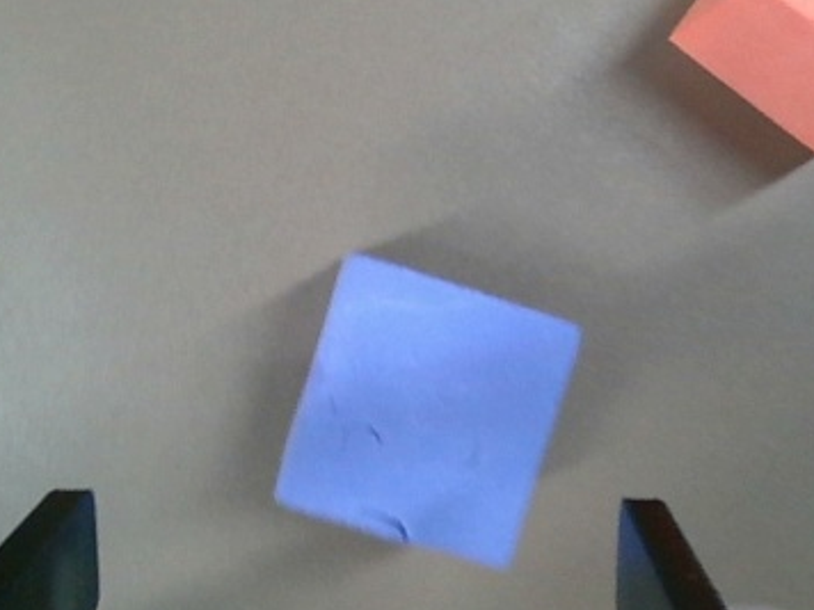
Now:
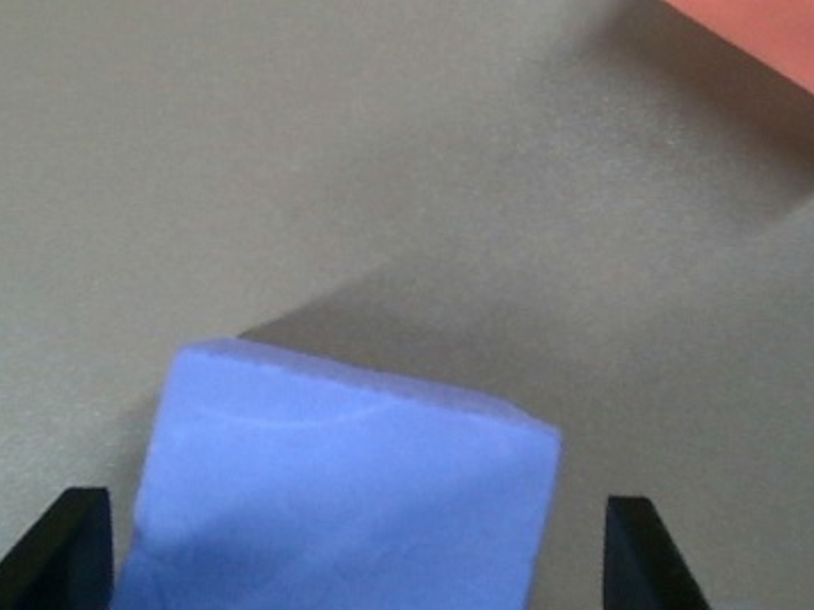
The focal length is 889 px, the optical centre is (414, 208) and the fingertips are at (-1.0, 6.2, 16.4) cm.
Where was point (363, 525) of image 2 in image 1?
[458, 372]
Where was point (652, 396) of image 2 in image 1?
[634, 320]
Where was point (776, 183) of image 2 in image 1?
[735, 180]
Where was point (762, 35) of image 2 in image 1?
[737, 75]
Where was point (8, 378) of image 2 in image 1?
[187, 271]
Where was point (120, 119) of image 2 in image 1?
[275, 92]
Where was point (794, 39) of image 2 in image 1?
[758, 81]
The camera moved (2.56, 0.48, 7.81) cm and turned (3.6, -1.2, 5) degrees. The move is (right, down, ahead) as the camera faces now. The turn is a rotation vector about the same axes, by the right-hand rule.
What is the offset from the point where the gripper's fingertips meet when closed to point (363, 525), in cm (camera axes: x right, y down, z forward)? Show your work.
Same point in image 1: (458, 372)
Lens distortion: small
Without the rotation = (458, 372) rotated by (-3.6, 1.2, -5) degrees = (494, 425)
Disparity in x = 494 - 363 = 131 px
Pixels from centre = 494 - 414 = 80 px
Depth = (focal length · move right - pixels from centre · move ahead) / disparity = (889 · 2.56 - 80 · 7.81) / 131 = (2275.84 - 624.8) / 131 = 1651.04 / 131 = 12.6 cm
Right of the camera = (x - centre x) · depth / focal length = (363 - 414) · 12.6 / 889 = -0.7 cm
Down from the camera = (y - centre y) · depth / focal length = (525 - 208) · 12.6 / 889 = 4.5 cm
From the fingertips = (right, down, depth) - fingertips = (-0.7, 4.5, 12.6) - (-1.0, 6.2, 16.4) = (0.3, -1.7, -3.8) cm
Between the fingers? no
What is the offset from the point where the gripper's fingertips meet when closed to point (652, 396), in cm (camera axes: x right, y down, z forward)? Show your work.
Same point in image 1: (634, 320)
Lens distortion: small
Without the rotation = (634, 320) rotated by (-3.6, 1.2, -5) degrees = (668, 357)
Disparity in y = 357 - 396 = -39 px
Pixels from centre = 357 - 208 = 149 px
Depth = (focal length · move down - pixels from centre · move ahead) / disparity = (889 · 0.48 - 149 · 7.81) / (-39) = (426.72 - 1163.69) / (-39) = -736.97 / (-39) = 18.9 cm
Right of the camera = (x - centre x) · depth / focal length = (652 - 414) · 18.9 / 889 = 5.1 cm
Down from the camera = (y - centre y) · depth / focal length = (396 - 208) · 18.9 / 889 = 4.0 cm
From the fingertips = (right, down, depth) - fingertips = (5.1, 4.0, 18.9) - (-1.0, 6.2, 16.4) = (6.1, -2.2, 2.5) cm
Between the fingers? no
